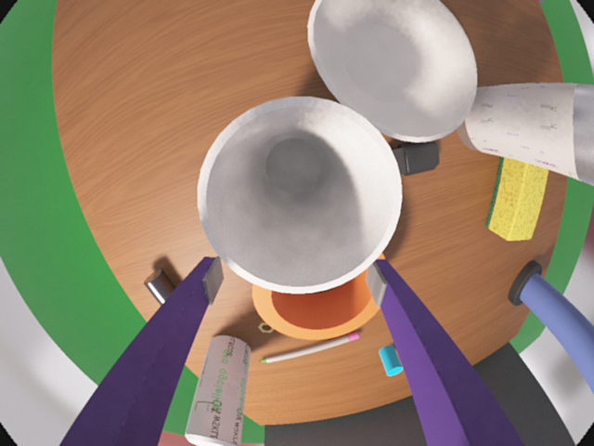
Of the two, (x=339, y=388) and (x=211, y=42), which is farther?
(x=339, y=388)

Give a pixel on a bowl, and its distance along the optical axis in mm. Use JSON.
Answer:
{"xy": [395, 64], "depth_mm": 132}

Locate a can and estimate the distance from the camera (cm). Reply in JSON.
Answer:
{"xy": [220, 394], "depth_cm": 15.8}

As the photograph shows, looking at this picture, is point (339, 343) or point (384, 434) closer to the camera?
point (339, 343)

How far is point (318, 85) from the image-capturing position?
14.3 cm

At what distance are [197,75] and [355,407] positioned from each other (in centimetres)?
59.1

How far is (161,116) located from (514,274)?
50.9 centimetres

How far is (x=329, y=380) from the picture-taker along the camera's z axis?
0.941 ft

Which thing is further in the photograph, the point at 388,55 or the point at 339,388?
the point at 339,388

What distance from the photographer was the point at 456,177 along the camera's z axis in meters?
0.173

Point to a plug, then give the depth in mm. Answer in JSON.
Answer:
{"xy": [416, 157], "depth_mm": 151}

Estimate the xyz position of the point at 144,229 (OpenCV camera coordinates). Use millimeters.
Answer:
(-147, 6, 179)

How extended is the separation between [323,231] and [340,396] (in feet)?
1.251

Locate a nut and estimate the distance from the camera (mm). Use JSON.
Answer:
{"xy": [264, 327], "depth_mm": 224}

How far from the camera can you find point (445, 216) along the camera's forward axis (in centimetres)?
18.8

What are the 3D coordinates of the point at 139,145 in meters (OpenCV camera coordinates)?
(-0.136, -0.067, 0.150)

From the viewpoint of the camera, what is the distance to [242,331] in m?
0.232

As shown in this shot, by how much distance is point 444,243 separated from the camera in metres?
0.200

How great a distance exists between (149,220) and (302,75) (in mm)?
181

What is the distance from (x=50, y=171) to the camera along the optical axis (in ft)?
2.661

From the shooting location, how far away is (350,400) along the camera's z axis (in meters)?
0.329

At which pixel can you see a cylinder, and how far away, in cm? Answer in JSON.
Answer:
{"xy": [391, 360], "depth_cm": 23.5}

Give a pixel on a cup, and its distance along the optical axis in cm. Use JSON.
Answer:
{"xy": [299, 194], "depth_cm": 16.5}
